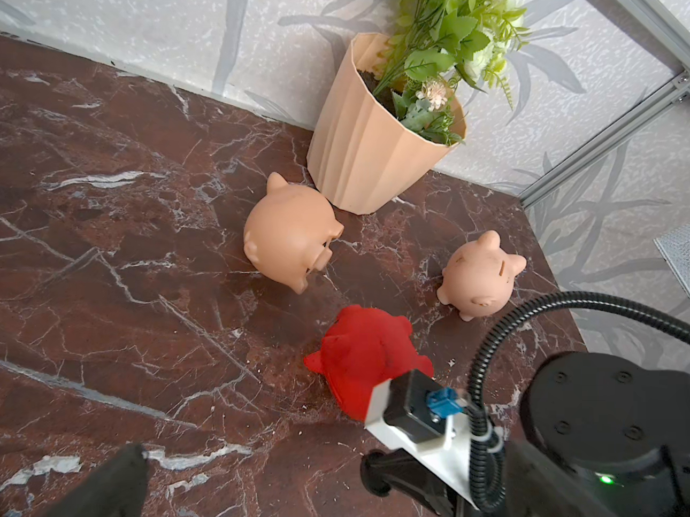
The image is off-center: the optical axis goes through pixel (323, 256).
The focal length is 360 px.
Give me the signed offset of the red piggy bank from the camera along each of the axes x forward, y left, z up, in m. (0.363, -0.044, -0.091)
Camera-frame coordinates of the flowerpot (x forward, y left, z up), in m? (0.482, -0.063, 0.125)
